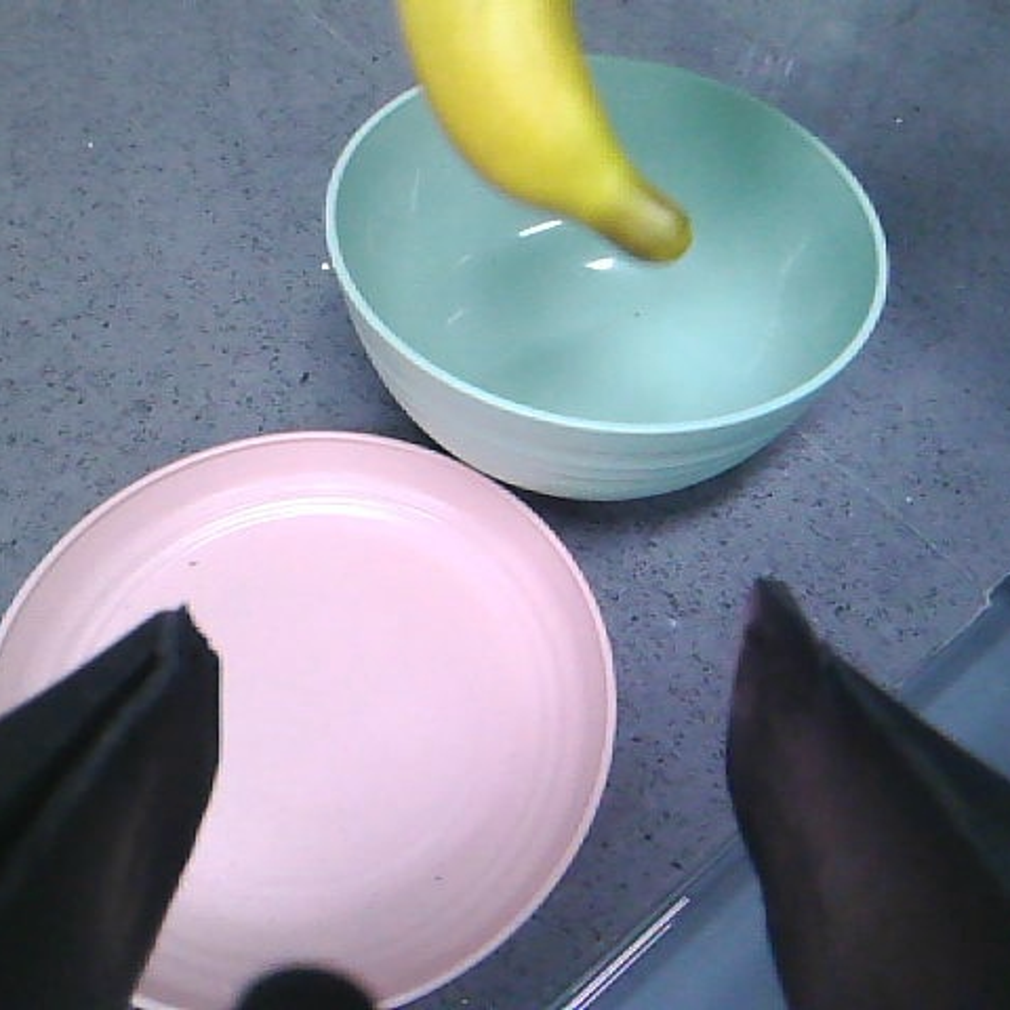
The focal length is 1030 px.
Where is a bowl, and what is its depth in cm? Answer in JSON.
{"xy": [579, 369], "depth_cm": 43.5}
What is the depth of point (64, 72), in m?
0.552
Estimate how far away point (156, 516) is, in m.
0.368
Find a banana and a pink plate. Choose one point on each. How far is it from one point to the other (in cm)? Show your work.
Banana: at (501, 64), depth ≈ 22.4 cm
Pink plate: at (402, 625), depth ≈ 36.1 cm
Gap across the image ≈ 14.8 cm
Depth gap = 36.1 - 22.4 = 13.7 cm
Distance = sqrt(gap across the image^2 + depth gap^2) = sqrt(14.8^2 + 13.7^2) = 20.2 cm
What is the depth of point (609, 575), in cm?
38.4
